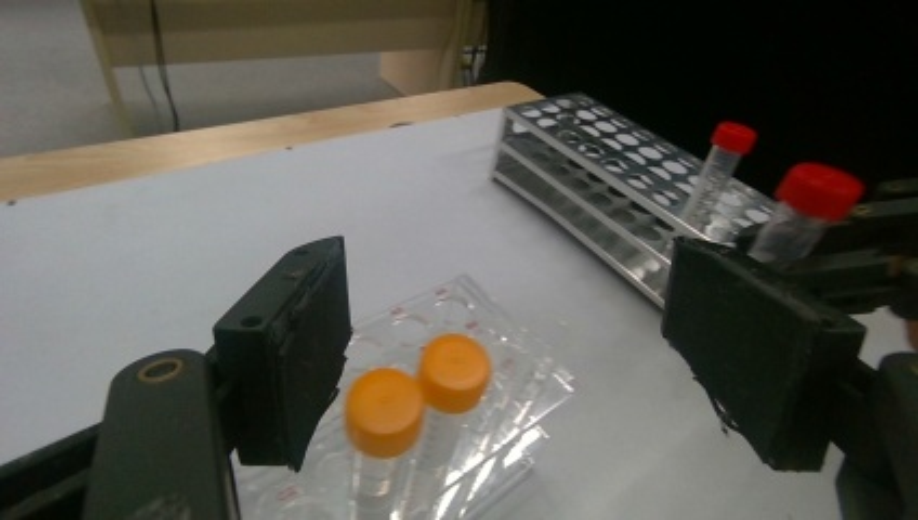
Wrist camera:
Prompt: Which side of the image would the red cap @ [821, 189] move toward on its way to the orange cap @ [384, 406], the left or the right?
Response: Left.

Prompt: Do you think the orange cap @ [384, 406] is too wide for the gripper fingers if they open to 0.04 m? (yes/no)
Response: No.

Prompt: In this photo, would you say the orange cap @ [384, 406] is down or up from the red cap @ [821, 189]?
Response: Down.

